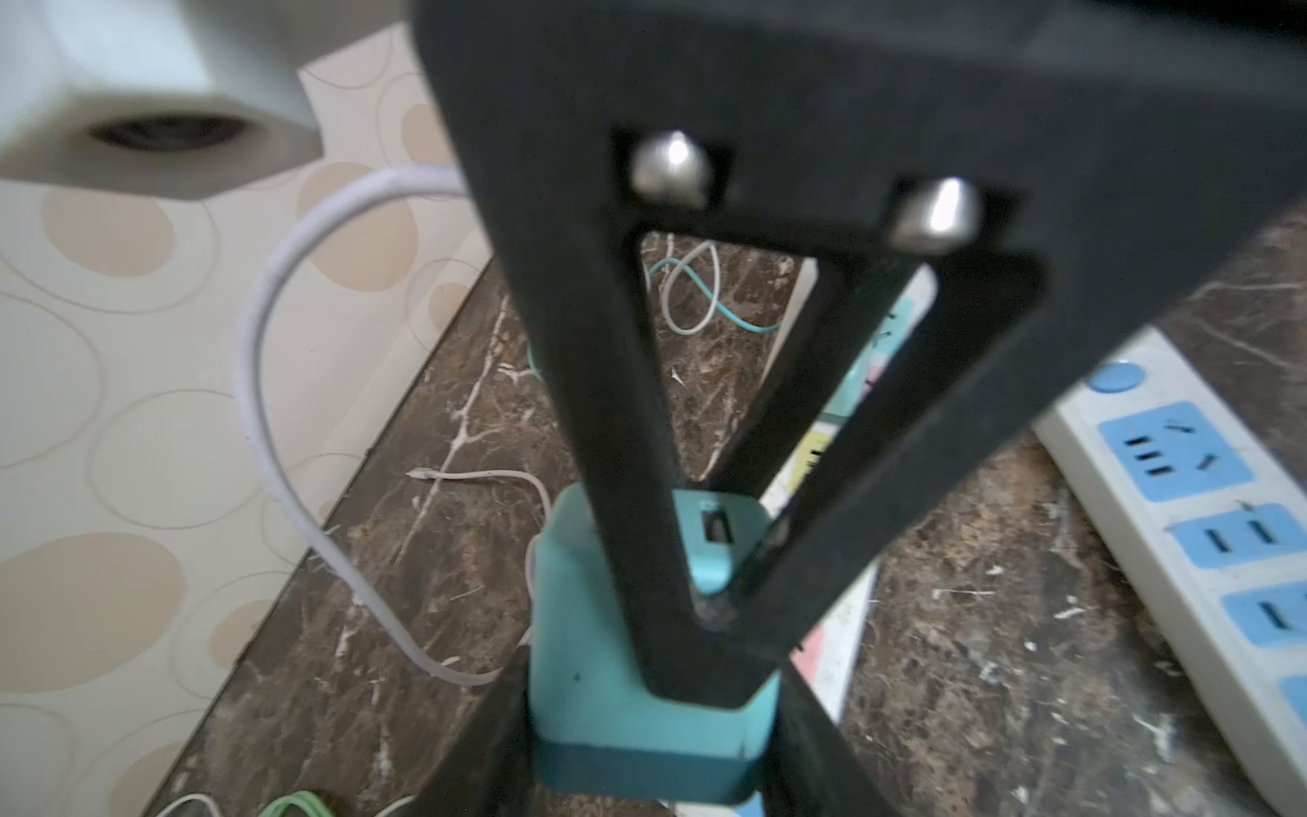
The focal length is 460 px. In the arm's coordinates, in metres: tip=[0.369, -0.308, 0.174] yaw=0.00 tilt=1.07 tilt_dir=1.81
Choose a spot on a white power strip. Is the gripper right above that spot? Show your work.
White power strip: pixel (1168, 444)
Spot straight below the gripper: (644, 672)
Gap right in the picture ≈ 0.171 m
Gap up in the picture ≈ 0.076 m
Picture right, in the arm's axes = (cos(yaw), sin(yaw)) = (cos(0.00), sin(0.00)) = (1.000, 0.000)
Picture up, in the arm's axes = (-sin(yaw), cos(yaw)) = (0.000, 1.000)
Move = gap right × picture right + gap up × picture up = 0.171 × (1.000, 0.000) + 0.076 × (0.000, 1.000) = (0.171, 0.076) m
Goal = tip + move = (0.369, -0.308) + (0.171, 0.076) = (0.540, -0.232) m
Length of the move = √(0.171² + 0.076²) = 0.187 m
Lined up (within 0.02 m)? 0.187 ≥ 0.02, so no
